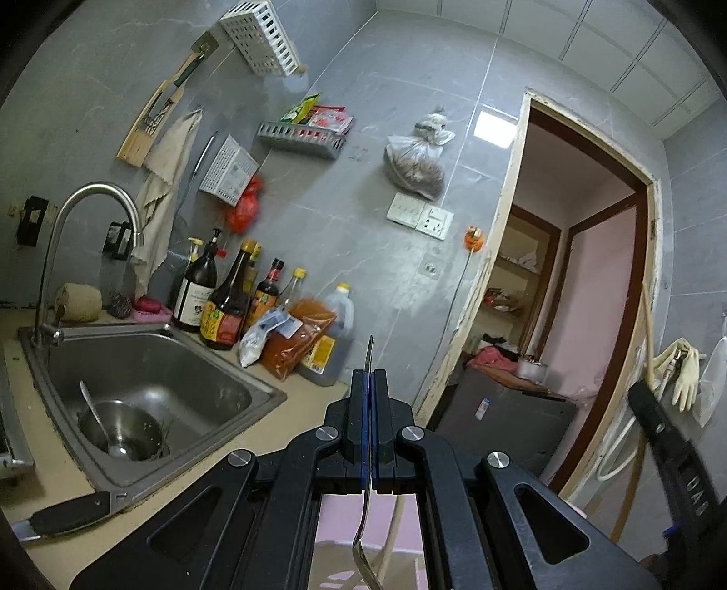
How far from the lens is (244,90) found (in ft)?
1.751

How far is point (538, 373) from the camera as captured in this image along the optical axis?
4.288 feet

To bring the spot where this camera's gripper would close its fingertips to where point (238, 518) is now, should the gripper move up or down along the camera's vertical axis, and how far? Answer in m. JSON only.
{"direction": "down", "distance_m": 0.017}

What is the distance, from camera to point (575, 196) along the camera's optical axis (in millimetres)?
1576

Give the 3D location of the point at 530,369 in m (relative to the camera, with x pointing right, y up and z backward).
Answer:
(0.918, -0.354, -1.321)

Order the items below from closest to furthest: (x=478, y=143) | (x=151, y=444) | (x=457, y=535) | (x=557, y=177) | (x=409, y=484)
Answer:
1. (x=457, y=535)
2. (x=409, y=484)
3. (x=151, y=444)
4. (x=478, y=143)
5. (x=557, y=177)

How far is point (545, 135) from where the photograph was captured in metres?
1.226

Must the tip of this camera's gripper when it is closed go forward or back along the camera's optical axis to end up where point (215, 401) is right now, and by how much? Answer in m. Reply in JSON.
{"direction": "forward", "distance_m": 0.364}

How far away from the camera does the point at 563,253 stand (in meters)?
1.713

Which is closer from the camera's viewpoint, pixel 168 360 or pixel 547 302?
pixel 168 360

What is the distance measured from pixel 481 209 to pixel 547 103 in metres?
0.641

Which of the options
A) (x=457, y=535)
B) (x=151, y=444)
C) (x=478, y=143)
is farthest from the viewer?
(x=478, y=143)

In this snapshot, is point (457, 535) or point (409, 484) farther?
point (409, 484)

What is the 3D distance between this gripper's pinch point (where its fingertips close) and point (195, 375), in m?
0.531

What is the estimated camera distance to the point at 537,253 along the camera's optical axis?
1.916 metres

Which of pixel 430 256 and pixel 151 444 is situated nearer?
pixel 151 444

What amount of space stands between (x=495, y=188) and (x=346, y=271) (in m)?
0.510

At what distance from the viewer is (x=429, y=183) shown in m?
0.669

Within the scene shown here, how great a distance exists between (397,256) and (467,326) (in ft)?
0.888

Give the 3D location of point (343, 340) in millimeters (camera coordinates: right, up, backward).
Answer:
(-52, -84, -673)

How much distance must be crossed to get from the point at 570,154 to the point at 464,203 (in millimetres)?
1348

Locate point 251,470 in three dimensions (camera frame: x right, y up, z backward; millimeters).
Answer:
(-31, -45, -62)

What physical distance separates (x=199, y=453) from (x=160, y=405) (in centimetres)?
33.8

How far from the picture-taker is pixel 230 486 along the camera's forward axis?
2.12 inches

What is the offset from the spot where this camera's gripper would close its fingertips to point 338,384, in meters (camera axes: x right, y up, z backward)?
(-0.069, -0.174, -0.587)

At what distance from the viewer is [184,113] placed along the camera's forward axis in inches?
16.27

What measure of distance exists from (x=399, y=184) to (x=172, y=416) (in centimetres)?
80.9
